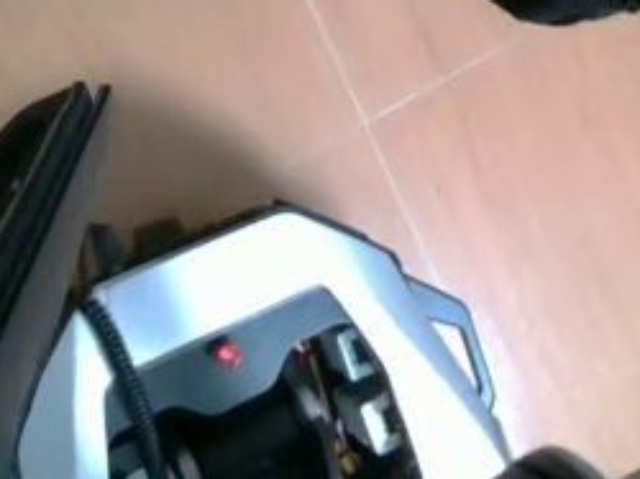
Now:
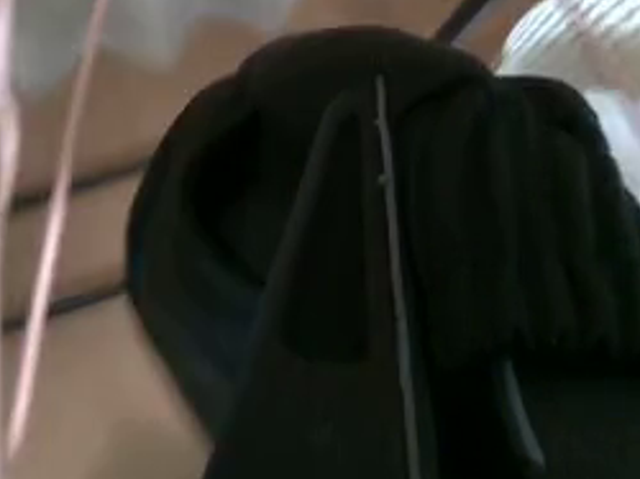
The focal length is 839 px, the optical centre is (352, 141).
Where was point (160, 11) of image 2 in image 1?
out of view
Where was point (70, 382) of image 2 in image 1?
out of view
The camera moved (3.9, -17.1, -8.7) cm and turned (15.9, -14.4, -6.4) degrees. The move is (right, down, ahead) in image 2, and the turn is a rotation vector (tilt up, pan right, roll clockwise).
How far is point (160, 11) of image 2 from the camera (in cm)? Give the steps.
Same point in image 1: out of view, so can't triangulate
Depth ≈ 109.9 cm
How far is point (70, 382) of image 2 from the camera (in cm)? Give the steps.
Same point in image 1: out of view, so can't triangulate
Depth ≈ 118.2 cm
